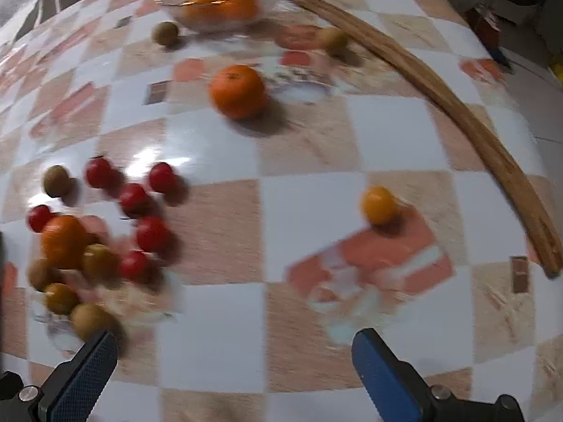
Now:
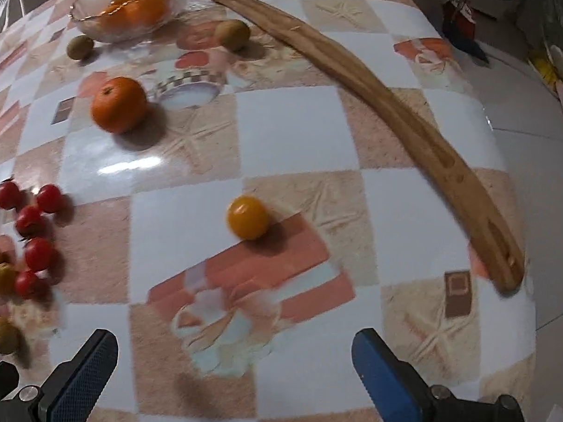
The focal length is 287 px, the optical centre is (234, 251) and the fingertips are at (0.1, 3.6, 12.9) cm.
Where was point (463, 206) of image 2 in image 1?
[522, 205]
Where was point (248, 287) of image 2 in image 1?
[378, 265]
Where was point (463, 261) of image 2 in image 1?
[522, 249]
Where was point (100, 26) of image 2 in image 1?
[195, 14]
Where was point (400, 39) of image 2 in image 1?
[463, 59]
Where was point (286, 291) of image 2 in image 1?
[406, 268]
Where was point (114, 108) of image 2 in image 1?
[242, 92]
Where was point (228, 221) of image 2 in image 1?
[362, 207]
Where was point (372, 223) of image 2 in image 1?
[461, 215]
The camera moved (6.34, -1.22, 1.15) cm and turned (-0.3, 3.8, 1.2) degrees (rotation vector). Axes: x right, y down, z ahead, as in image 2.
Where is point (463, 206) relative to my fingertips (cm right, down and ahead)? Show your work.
In image 1: (522, 205)
Lens distortion: too large to triangulate
Depth ~ 11.6 cm
Right of the camera ~ 12.4 cm
Down from the camera ~ -2.5 cm
Offset = (right, down, depth) - fingertips = (12.4, -2.5, 11.6) - (0.1, 3.6, 12.9) = (12.3, -6.1, -1.3) cm
Is that point where the fingertips would close? no
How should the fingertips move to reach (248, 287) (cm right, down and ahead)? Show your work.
In image 1: (378, 265)
Lens distortion: too large to triangulate
Depth ~ 14.0 cm
Right of the camera = (x - centre x) * depth / focal length = (248 - 234) * 14.0 / 287 = 0.7 cm
Down from the camera = (y - centre y) * depth / focal length = (287 - 251) * 14.0 / 287 = 1.8 cm
Offset = (right, down, depth) - fingertips = (0.7, 1.8, 14.0) - (0.1, 3.6, 12.9) = (0.6, -1.8, 1.1) cm
Is that point where the fingertips would close? no
